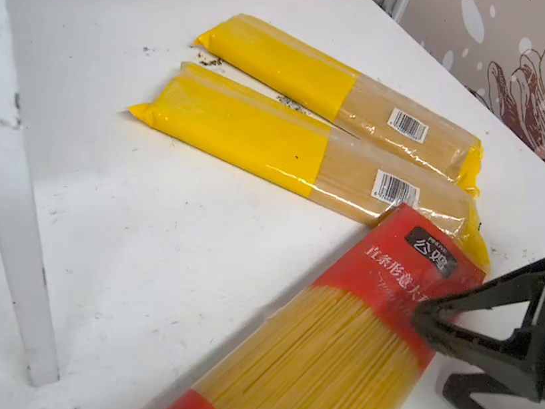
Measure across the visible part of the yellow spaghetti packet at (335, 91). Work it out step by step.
True size ≈ 28.5 cm
Opposite edges: (214, 28), (480, 168)
Size in pixels = √((480 - 214)² + (168 - 28)²) = 301 px
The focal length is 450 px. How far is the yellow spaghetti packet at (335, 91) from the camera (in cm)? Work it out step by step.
Depth = focal length · true size / size in pixels = 450 · 28.5 / 301 = 42.6 cm
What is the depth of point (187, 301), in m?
0.277
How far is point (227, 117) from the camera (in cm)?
36.2
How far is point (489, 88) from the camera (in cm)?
64.6
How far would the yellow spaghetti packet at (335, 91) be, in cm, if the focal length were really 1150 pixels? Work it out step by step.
Depth = focal length · true size / size in pixels = 1150 · 28.5 / 301 = 108.9 cm
